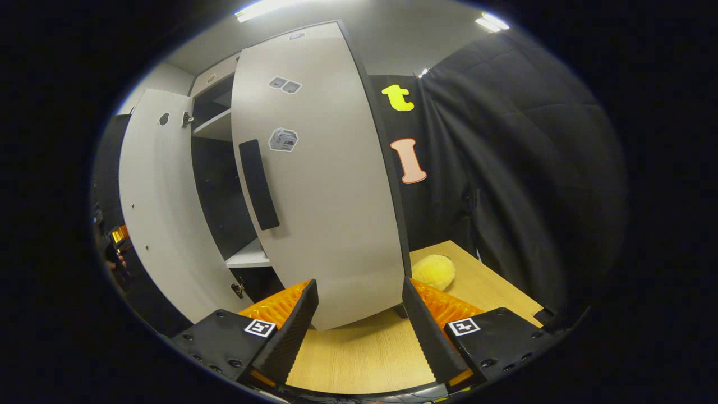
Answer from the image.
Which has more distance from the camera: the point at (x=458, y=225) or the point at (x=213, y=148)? From the camera's viewpoint, the farther of the point at (x=213, y=148) and the point at (x=458, y=225) is the point at (x=458, y=225).
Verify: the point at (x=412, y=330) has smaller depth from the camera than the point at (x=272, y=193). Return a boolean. False
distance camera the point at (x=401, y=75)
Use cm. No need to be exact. In camera coordinates, the point at (x=401, y=75) has a depth of 100 centimeters.
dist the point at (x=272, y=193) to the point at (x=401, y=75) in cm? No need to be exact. Between the point at (x=272, y=193) and the point at (x=401, y=75), the distance is 142 centimeters.
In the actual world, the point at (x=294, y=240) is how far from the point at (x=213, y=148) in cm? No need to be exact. The point at (x=213, y=148) lies at a distance from the point at (x=294, y=240) of about 50 centimeters.
